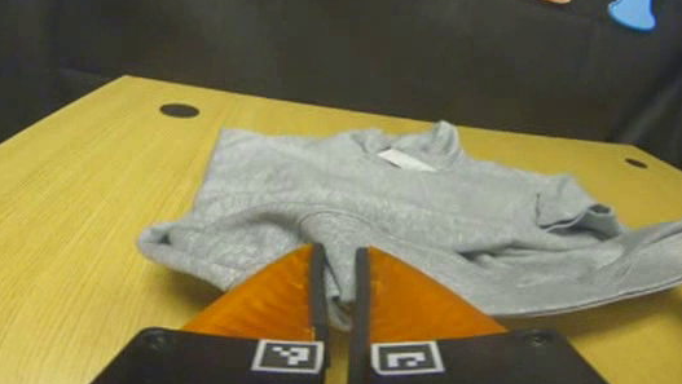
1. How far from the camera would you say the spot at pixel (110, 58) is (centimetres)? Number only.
56.6
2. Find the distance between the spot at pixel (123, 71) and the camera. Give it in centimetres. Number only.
58.5
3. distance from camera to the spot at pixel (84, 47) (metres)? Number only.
0.544
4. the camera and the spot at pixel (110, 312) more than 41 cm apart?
no
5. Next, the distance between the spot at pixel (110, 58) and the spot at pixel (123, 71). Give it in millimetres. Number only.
33
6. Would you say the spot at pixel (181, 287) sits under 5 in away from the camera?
no
